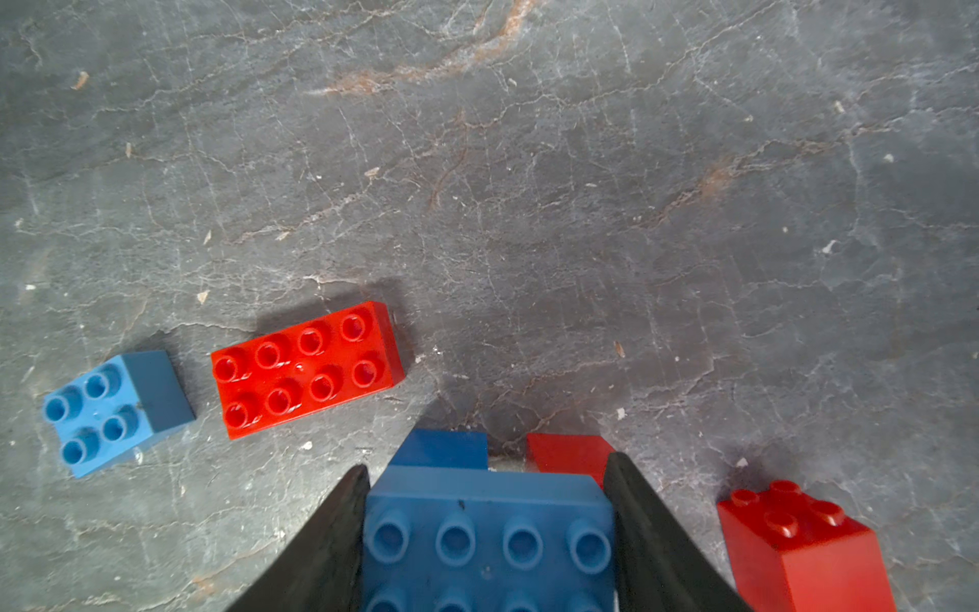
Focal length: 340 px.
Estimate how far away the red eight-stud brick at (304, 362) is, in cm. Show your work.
True size ≈ 3.1 cm
Endpoints: (292, 326), (320, 410)
Apparent size = sqrt((320 - 292)^2 + (410 - 326)^2) = 89 px
Depth = focal length * true size / apparent size = 340 * 3.1 / 89 = 11.8 cm
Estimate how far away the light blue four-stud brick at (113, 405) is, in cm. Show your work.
True size ≈ 3.1 cm
Endpoints: (94, 368), (135, 447)
Apparent size = sqrt((135 - 94)^2 + (447 - 368)^2) = 89 px
Depth = focal length * true size / apparent size = 340 * 3.1 / 89 = 11.8 cm
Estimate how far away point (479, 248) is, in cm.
15.0
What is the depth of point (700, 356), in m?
0.146
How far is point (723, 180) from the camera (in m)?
0.151
